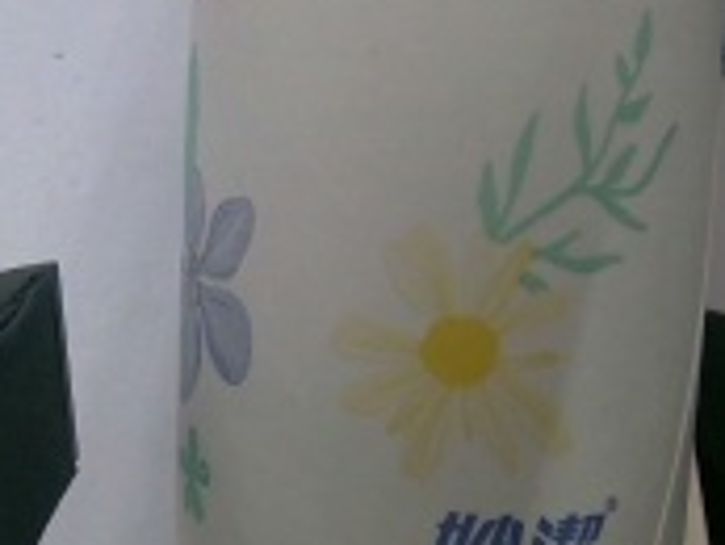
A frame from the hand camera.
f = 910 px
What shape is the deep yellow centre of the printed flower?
Roughly round
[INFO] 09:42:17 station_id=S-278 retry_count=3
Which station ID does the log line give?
S-278
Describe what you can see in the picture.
A pale, cup-like object printed with a yellow flower, a bluish-purple flower, green leaves and blue lettering is seen close up, with dark shapes at the left and right edges.
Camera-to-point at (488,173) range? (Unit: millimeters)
I'd say 82 mm.
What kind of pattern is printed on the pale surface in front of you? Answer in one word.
Floral
